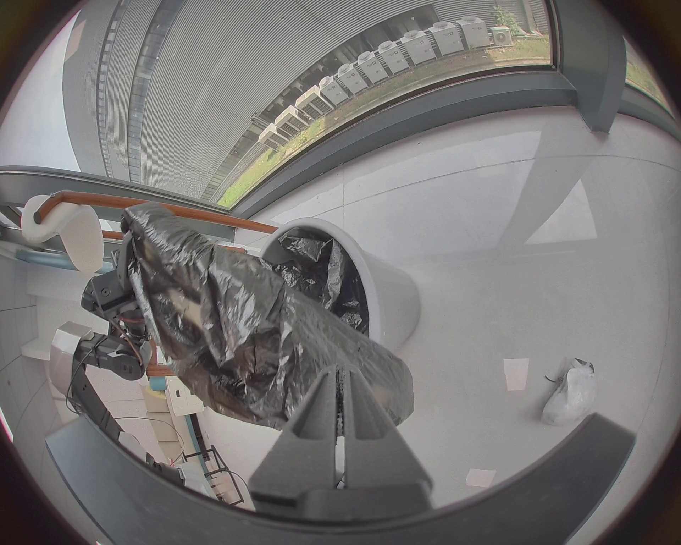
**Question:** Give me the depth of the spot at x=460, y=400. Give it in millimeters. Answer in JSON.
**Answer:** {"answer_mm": 265}

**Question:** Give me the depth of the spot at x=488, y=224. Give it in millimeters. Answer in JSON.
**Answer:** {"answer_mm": 272}

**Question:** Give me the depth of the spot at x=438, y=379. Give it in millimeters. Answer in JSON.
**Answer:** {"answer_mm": 300}

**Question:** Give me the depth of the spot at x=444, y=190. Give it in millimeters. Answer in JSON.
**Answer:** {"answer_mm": 328}

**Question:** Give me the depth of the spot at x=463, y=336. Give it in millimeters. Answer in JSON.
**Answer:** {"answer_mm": 285}

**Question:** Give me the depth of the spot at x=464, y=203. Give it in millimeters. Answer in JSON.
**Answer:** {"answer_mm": 301}

